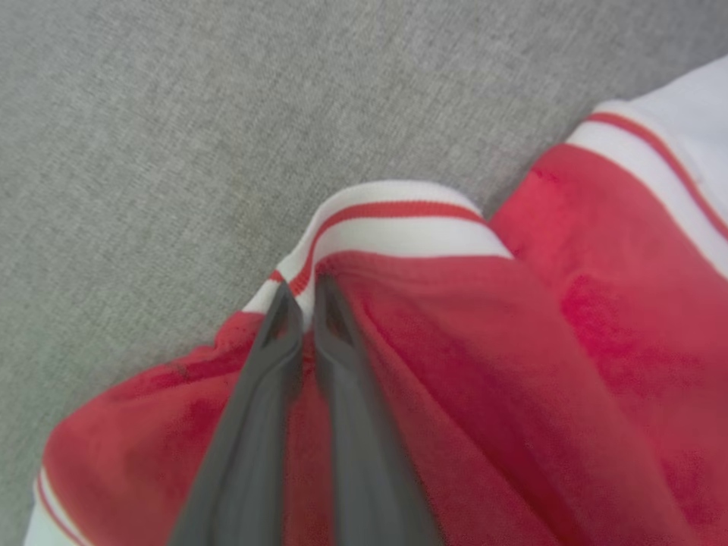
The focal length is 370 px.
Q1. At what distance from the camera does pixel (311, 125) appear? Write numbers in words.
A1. ten centimetres

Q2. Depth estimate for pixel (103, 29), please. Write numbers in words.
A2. eleven centimetres

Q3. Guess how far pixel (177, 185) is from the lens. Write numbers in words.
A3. ten centimetres

